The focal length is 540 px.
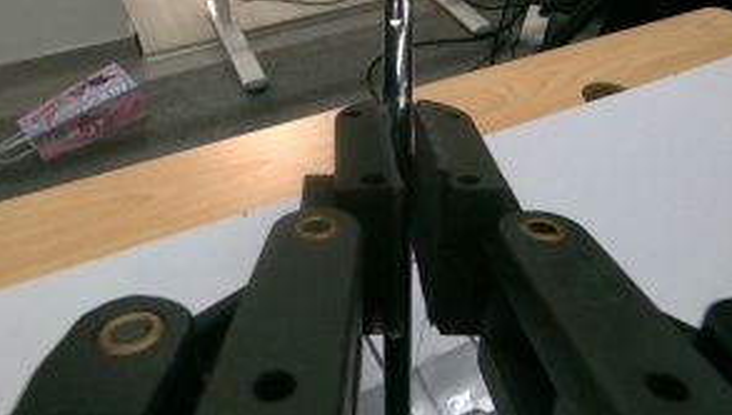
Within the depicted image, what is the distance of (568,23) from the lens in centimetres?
150.4

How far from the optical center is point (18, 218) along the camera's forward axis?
15.00 inches

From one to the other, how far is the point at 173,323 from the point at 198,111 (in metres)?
1.512

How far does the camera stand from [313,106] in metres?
1.520

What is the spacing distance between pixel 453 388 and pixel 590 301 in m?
0.233

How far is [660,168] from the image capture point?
0.406 meters

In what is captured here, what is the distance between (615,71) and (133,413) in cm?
56.2

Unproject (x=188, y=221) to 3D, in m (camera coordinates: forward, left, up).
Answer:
(0.384, 0.125, -0.010)

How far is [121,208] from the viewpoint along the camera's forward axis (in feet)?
1.282

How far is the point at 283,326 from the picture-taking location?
0.201 ft

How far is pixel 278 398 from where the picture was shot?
0.187ft

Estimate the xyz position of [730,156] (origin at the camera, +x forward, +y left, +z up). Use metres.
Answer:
(0.420, -0.285, 0.040)

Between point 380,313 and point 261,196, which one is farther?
point 261,196

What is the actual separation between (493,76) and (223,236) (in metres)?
0.306

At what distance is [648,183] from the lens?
1.297 ft

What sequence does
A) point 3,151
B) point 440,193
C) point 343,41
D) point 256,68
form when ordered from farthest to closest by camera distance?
point 343,41, point 256,68, point 3,151, point 440,193

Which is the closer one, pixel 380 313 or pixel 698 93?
pixel 380 313

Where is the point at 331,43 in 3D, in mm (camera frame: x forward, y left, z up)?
(1744, 113, 529)

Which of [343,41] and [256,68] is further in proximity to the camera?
[343,41]

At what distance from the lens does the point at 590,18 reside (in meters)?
1.472

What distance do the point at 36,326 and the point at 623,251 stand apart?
35.7 cm

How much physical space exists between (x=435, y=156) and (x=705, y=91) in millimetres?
488

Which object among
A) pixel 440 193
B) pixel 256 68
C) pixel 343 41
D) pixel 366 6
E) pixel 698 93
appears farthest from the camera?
pixel 366 6
